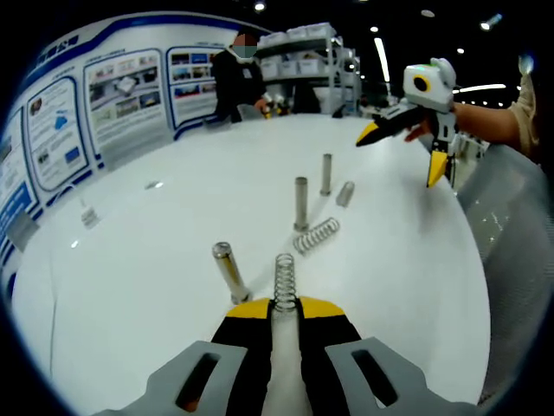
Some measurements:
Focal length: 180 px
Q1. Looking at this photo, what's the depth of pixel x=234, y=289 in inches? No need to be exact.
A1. 5

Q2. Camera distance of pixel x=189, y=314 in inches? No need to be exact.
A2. 5

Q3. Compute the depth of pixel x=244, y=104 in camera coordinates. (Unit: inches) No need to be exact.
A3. 49

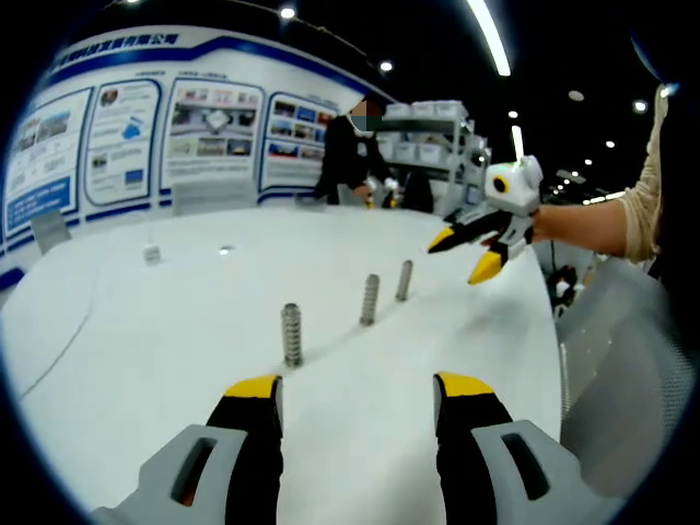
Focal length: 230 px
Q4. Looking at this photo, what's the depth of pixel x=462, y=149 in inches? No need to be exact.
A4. 99

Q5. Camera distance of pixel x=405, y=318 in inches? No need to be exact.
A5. 11

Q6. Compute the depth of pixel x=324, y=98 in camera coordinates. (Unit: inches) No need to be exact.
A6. 86

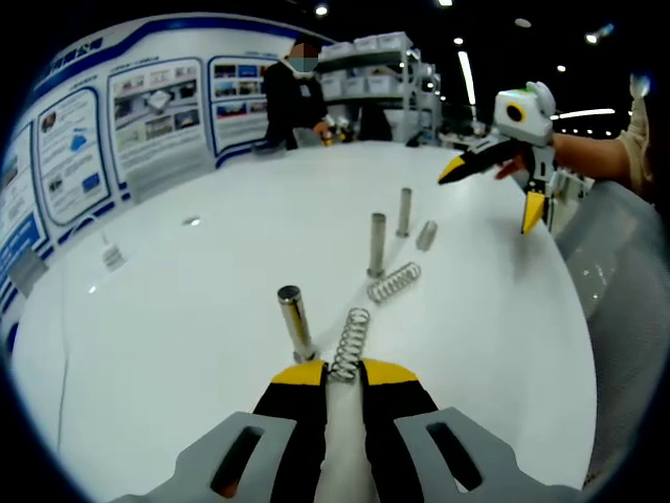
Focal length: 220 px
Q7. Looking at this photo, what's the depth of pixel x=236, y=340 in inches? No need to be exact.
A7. 6

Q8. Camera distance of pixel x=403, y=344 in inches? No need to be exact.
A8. 5

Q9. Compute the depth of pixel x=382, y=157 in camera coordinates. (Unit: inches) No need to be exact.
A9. 32

